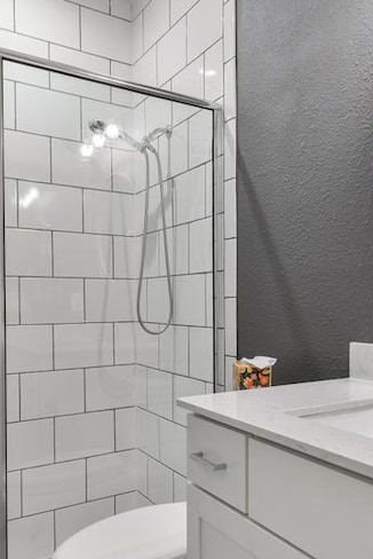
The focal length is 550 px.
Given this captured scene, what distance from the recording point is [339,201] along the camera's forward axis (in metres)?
1.53

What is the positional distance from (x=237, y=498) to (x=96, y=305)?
3.59 ft

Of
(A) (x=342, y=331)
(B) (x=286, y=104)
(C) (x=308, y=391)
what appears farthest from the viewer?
(B) (x=286, y=104)

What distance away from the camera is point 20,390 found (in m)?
1.85

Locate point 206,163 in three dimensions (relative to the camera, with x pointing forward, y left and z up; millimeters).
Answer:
(2133, -84, 428)

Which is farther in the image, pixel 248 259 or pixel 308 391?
pixel 248 259

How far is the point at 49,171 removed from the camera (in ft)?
6.35

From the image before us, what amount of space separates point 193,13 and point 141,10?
553mm

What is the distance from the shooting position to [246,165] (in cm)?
197

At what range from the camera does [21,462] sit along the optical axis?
1.84 m

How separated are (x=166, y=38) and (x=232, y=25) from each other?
1.78ft

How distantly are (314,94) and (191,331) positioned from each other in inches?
36.6

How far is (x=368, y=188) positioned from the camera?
143 centimetres

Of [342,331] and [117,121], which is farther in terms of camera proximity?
[117,121]

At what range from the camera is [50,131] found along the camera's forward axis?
195 cm

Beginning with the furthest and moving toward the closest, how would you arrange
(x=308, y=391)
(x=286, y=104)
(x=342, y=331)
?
(x=286, y=104) → (x=342, y=331) → (x=308, y=391)

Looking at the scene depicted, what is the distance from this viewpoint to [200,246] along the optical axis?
2.11 meters

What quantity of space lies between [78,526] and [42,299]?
81 centimetres

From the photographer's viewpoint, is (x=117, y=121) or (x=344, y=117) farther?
(x=117, y=121)

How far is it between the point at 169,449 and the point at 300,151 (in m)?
1.14

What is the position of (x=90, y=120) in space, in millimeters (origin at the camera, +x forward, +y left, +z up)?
(2001, 313, 529)

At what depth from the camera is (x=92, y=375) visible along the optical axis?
195cm

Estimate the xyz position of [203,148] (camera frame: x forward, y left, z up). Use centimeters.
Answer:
(214, -7, 48)
